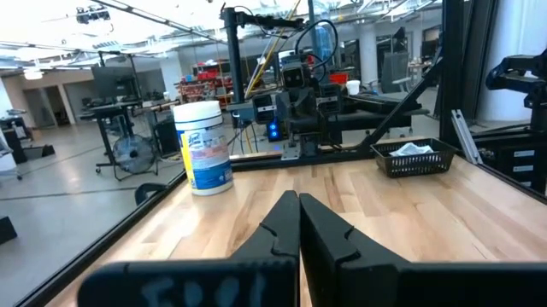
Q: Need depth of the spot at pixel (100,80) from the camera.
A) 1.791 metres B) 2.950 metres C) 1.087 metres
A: B
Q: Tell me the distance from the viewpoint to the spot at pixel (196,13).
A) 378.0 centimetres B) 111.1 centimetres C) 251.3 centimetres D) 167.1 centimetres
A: A
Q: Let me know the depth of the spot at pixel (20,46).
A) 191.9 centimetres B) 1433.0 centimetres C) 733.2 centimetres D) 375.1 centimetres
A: D
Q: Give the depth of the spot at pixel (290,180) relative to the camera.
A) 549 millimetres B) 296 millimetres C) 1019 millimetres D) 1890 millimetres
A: A
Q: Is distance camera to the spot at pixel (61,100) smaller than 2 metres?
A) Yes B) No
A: B
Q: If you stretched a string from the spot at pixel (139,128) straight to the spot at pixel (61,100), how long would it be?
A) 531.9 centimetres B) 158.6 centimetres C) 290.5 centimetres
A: B
